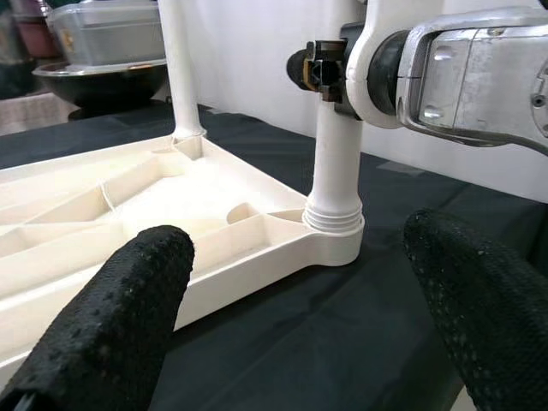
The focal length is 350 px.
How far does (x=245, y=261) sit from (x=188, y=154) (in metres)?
0.298

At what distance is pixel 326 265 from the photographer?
0.303 meters

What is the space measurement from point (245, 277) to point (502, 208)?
31.9cm

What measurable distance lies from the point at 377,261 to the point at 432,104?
0.181 meters

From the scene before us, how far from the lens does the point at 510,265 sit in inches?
2.67

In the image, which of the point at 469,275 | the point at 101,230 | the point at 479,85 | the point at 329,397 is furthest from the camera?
the point at 101,230

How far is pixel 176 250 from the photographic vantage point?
0.086 m

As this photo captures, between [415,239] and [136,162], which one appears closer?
[415,239]

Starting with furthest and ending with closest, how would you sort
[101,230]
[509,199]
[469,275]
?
[509,199] > [101,230] > [469,275]

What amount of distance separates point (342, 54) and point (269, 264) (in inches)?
6.31

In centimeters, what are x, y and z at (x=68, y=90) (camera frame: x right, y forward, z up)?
(-50.2, 80.5, 26.9)

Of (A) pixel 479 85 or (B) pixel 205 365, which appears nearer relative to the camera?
(A) pixel 479 85

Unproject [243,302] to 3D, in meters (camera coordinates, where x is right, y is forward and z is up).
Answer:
(-0.028, 0.268, -0.078)

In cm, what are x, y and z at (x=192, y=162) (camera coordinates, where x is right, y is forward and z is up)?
(-12.3, 48.3, 5.8)

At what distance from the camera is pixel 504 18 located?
0.436 feet

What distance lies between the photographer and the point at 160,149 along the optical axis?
0.483 metres

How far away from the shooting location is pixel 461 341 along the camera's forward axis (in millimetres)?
73

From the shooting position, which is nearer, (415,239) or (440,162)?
(415,239)

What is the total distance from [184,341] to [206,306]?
0.027m

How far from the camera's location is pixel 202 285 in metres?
0.238

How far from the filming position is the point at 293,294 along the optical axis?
278 mm

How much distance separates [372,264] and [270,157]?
285 mm

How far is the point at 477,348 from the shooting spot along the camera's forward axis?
68mm
